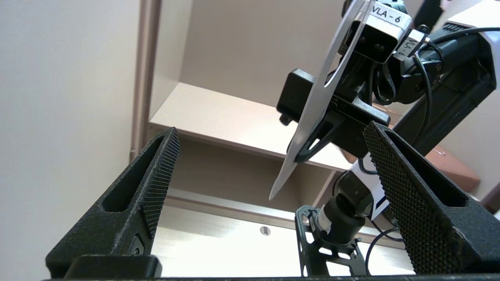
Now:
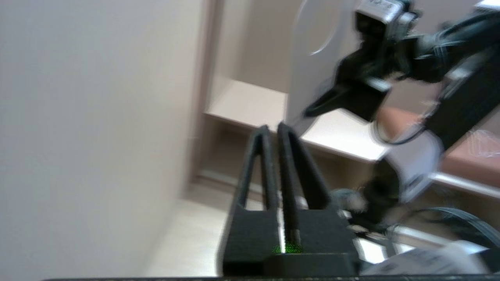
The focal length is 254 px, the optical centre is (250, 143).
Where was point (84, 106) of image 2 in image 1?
out of view
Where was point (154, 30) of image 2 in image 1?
[72, 29]
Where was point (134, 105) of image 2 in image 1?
[49, 129]
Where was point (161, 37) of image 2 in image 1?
[83, 37]
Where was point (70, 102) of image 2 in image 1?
out of view
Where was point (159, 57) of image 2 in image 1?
[83, 63]
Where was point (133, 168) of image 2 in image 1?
[55, 207]
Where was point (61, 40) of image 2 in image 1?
out of view
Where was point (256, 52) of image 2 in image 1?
[201, 51]
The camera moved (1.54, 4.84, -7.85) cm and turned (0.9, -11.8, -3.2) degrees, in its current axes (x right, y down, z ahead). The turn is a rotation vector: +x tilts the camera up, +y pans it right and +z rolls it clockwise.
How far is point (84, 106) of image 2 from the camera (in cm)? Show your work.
In image 1: out of view, so can't triangulate
Estimated depth: about 37.8 cm
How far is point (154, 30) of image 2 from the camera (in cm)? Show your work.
In image 1: (72, 29)
Lens distortion: small
With the camera's turn undone = (72, 29) rotated by (-0.9, 11.8, 3.2) degrees = (147, 38)
Shift in y = 38 - 30 = 8 px, too small to triangulate
Estimated depth: about 52.8 cm
